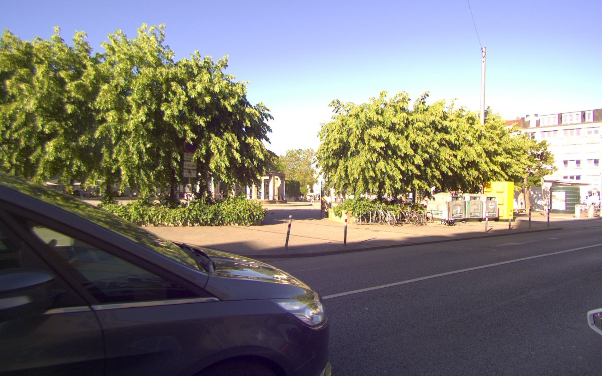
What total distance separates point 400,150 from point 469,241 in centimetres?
674

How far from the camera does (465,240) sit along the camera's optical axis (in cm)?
1105

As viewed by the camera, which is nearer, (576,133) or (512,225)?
(512,225)

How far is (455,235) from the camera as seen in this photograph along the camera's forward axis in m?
12.0

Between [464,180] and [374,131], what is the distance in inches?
337

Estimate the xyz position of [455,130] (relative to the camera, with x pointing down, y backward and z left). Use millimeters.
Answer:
(-3398, -18177, -8941)

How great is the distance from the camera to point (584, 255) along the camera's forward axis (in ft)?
25.8

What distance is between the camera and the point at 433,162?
1805 cm

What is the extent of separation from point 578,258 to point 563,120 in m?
78.4

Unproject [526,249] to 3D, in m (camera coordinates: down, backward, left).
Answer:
(1.63, -8.81, -6.36)

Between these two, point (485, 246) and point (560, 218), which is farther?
point (560, 218)

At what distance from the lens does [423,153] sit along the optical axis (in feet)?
54.0

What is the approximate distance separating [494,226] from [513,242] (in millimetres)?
5389

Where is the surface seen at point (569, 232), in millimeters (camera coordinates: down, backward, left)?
(1752, -13332, -11512)

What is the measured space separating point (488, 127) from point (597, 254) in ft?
46.8

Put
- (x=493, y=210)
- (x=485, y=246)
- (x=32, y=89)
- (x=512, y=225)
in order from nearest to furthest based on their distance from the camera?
(x=485, y=246) < (x=32, y=89) < (x=512, y=225) < (x=493, y=210)

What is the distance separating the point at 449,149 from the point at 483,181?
4.56m

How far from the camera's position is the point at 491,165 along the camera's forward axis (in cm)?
1957

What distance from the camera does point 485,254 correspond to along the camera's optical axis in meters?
7.98

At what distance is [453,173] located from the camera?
19.6 m

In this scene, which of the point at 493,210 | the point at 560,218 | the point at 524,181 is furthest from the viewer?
the point at 524,181

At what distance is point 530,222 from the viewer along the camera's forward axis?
56.6 ft

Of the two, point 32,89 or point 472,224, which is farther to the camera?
point 472,224
